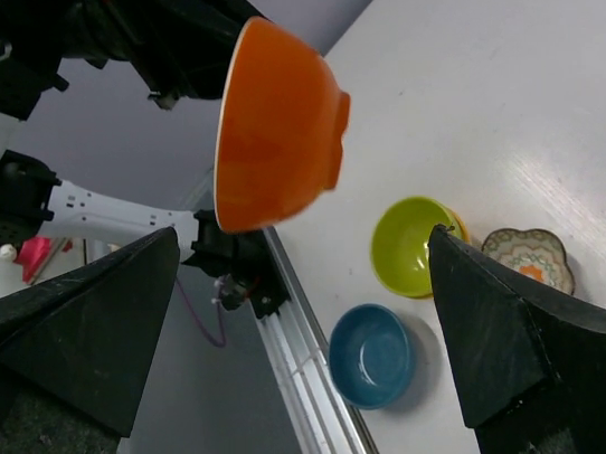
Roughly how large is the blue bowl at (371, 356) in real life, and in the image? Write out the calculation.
True size ≈ 11.5 cm
Edges: (371, 304), (371, 408)
Size in pixels = 408 - 304 = 104 px
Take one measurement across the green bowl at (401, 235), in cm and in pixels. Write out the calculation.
True size ≈ 11.0 cm
Edges: (386, 288), (438, 203)
Size in pixels = √((438 - 386)² + (288 - 203)²) = 100 px
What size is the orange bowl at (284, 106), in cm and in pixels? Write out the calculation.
True size ≈ 9.5 cm
Edges: (268, 225), (295, 37)
Size in pixels = √((295 - 268)² + (225 - 37)²) = 190 px
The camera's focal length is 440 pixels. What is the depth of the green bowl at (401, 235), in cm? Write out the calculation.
Depth = focal length · true size / size in pixels = 440 · 11.0 / 100 = 48.4 cm
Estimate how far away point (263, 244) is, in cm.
74.8
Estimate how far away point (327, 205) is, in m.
0.700
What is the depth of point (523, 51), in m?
0.563
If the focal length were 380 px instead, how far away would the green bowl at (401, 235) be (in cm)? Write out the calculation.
Depth = focal length · true size / size in pixels = 380 · 11.0 / 100 = 41.8 cm
